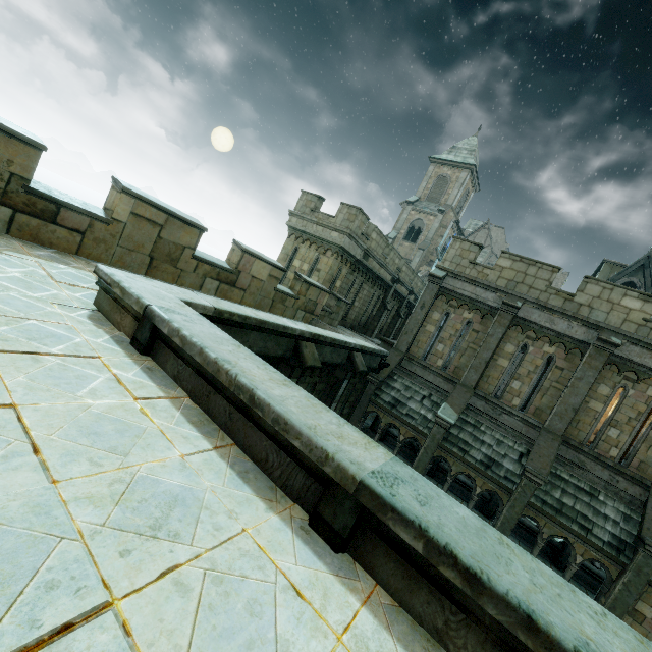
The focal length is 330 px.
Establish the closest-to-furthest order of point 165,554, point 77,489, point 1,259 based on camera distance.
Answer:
point 165,554 → point 77,489 → point 1,259

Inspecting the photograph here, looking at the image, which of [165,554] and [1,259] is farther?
[1,259]

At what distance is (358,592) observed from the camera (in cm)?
216

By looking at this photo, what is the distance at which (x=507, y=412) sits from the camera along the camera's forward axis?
12688mm

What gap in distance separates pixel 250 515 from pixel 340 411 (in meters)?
11.5

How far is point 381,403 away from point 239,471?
1167 cm

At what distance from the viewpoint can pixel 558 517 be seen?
10484 millimetres

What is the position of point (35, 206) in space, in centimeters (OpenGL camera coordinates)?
(-558, 230, -625)

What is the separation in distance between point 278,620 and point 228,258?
10240mm

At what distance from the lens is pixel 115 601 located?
149 centimetres

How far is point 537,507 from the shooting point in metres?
10.8

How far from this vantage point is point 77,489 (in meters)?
1.92

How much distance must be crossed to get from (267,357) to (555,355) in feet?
36.1

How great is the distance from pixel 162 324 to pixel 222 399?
1251 mm

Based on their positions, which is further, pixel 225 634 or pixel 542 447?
pixel 542 447

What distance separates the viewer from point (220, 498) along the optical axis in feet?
7.85

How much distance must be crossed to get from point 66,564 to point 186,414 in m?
1.73

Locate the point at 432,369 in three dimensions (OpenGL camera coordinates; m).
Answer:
(4.65, -1.89, -14.25)

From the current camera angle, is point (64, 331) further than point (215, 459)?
Yes

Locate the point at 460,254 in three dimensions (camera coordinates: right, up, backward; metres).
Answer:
(5.95, 3.17, -14.37)

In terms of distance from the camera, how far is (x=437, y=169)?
1551 inches

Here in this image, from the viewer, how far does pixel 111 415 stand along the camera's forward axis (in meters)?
2.68

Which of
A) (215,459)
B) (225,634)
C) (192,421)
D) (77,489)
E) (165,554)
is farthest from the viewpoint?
(192,421)
